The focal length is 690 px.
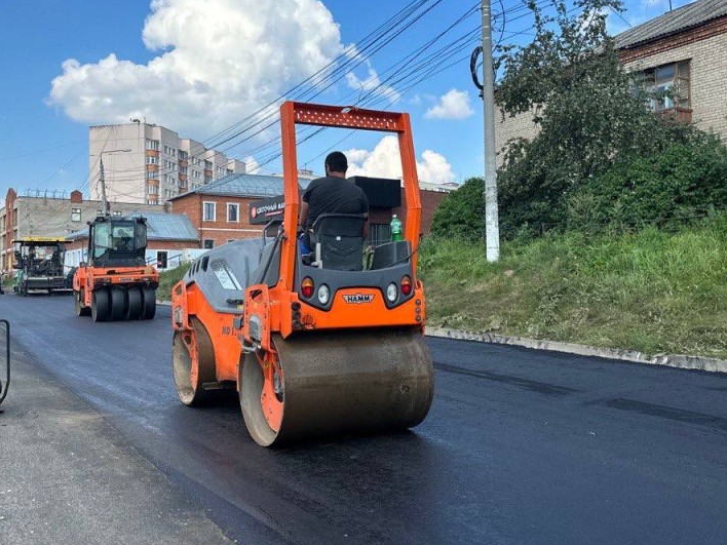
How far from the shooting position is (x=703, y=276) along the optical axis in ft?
39.1

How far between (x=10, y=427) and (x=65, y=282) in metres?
31.8

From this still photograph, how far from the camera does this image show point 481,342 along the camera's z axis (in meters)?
13.1

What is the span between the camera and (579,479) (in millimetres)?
4912

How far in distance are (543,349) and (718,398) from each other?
14.1 feet

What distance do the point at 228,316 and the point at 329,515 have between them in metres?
2.73

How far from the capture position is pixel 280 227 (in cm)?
576

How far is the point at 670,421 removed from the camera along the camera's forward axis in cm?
658

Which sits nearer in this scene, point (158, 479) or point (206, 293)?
point (158, 479)

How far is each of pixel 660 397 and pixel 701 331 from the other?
332 cm

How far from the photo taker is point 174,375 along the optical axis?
854 centimetres

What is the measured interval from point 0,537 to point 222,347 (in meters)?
3.04

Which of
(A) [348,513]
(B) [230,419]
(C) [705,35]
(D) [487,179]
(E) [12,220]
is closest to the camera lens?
(A) [348,513]

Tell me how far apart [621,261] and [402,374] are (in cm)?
957

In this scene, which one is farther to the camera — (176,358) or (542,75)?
(542,75)

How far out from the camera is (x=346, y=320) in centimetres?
532

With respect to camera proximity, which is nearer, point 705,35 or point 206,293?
point 206,293

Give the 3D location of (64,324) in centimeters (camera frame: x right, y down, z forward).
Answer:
(-783, 138, 1760)

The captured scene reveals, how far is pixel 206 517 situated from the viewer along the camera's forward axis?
4149mm

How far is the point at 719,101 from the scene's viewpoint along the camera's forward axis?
21830 mm

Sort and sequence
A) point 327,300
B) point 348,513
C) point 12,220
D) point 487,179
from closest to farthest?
point 348,513, point 327,300, point 487,179, point 12,220

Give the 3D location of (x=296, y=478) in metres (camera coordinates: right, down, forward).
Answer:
(-0.48, 1.45, 4.90)

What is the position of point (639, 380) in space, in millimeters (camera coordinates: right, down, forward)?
(3296, 1288, 8662)
